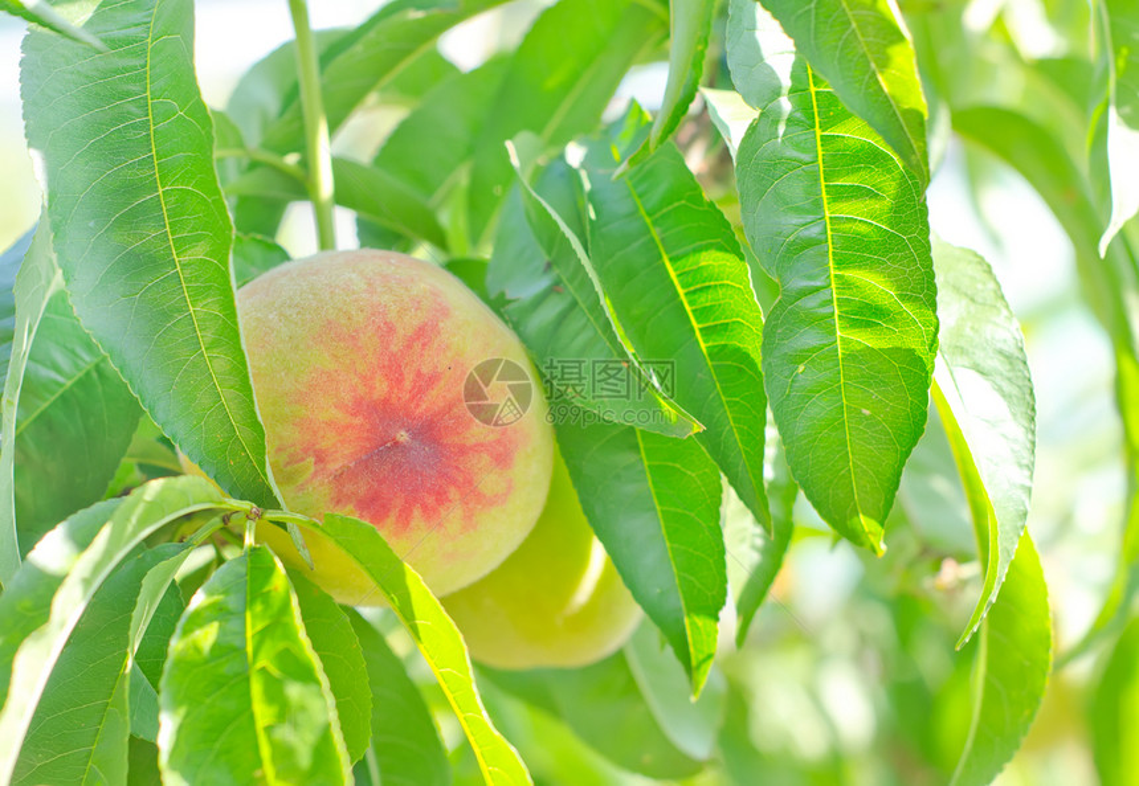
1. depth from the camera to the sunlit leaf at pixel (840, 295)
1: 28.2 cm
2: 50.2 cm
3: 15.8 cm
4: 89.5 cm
1
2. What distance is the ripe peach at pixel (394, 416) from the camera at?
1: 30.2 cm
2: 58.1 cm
1
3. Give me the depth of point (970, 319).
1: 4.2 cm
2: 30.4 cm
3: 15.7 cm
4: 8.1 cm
2
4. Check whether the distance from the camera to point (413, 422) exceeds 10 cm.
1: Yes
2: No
1
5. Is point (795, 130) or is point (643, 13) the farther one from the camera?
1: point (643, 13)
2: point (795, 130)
1
